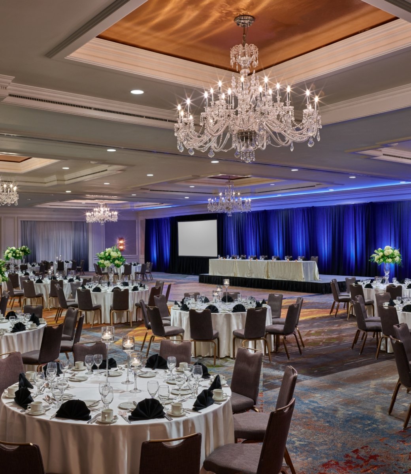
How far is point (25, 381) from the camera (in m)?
3.531
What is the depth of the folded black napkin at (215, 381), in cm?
354.1
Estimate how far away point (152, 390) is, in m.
3.139
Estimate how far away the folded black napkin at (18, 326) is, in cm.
603.1
